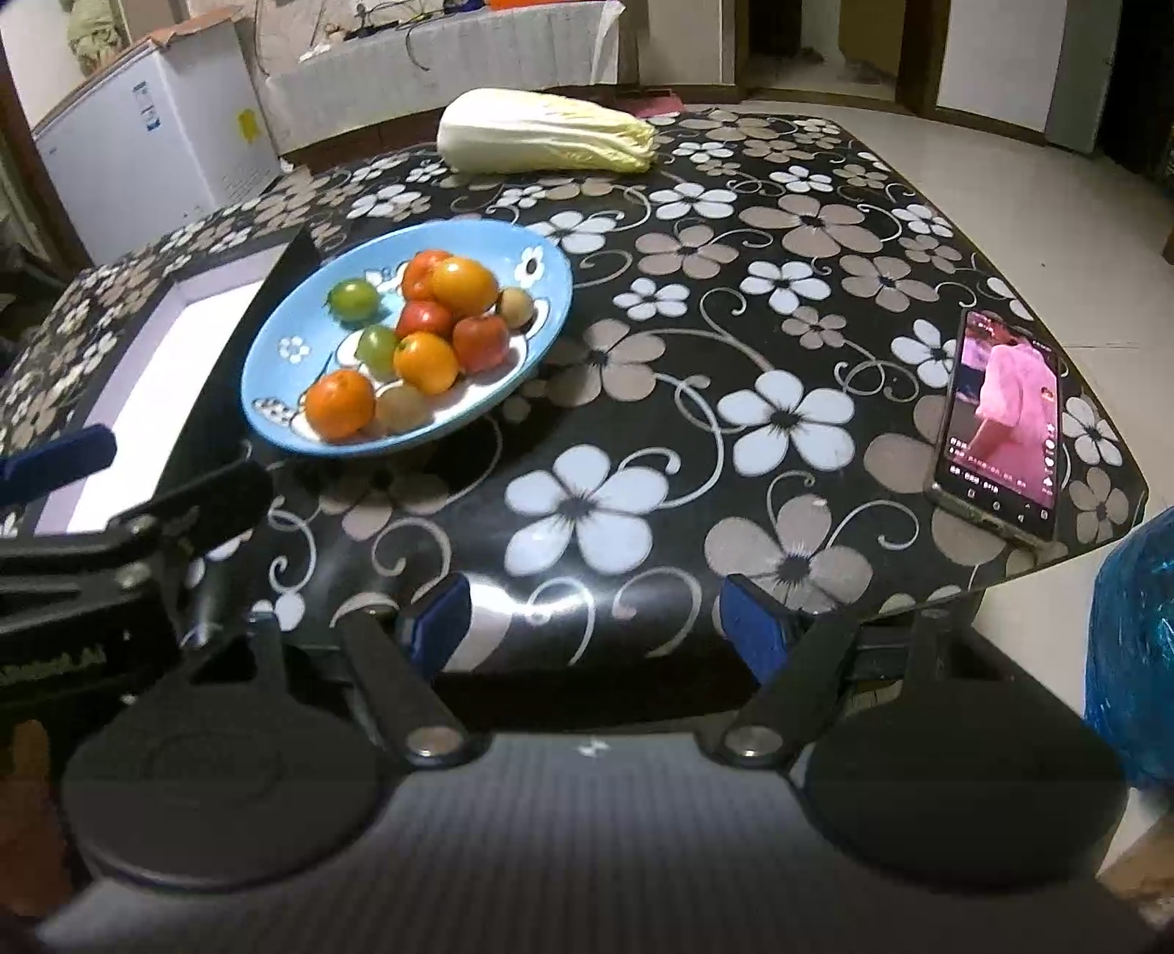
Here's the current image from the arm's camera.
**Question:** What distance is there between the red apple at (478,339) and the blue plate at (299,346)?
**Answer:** ~14.2 centimeters

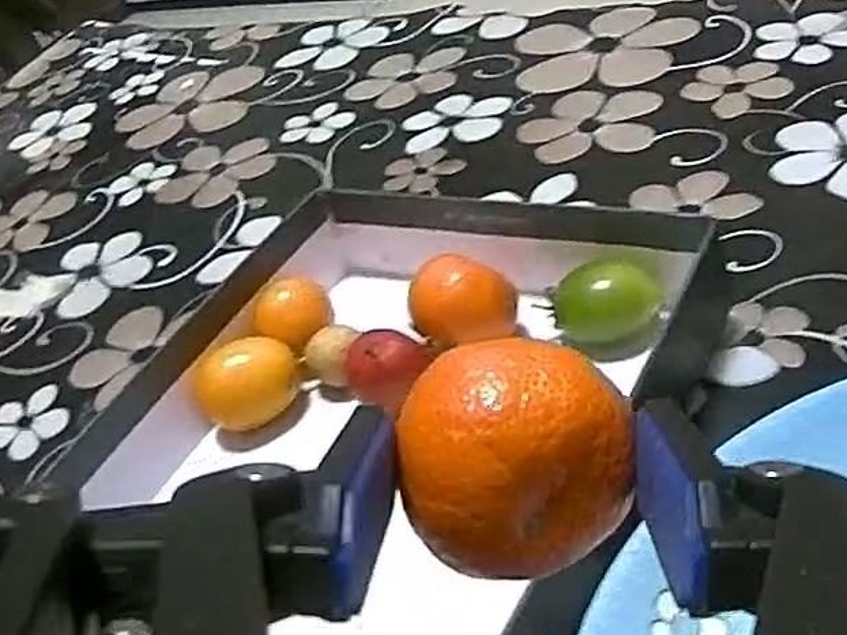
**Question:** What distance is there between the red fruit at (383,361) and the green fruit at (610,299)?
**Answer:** ~7.9 centimeters

